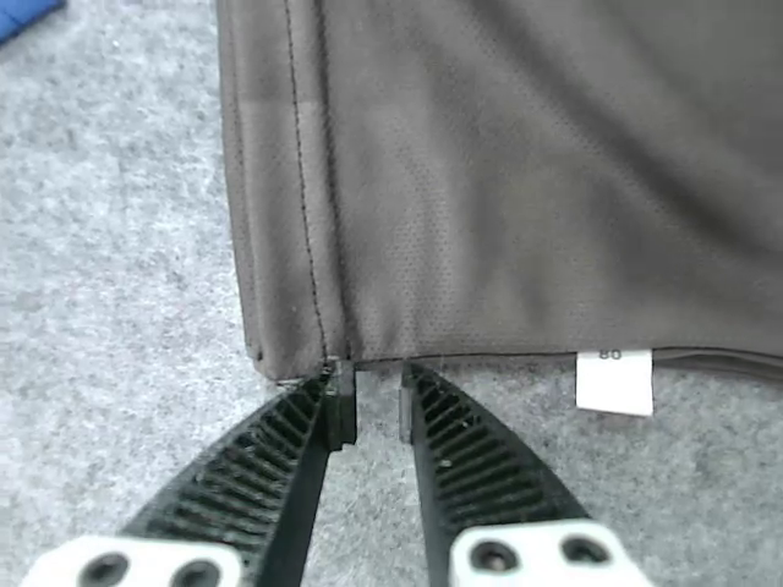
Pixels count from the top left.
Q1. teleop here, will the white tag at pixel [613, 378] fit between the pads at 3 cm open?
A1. yep

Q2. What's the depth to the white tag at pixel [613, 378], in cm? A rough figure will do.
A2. 13 cm

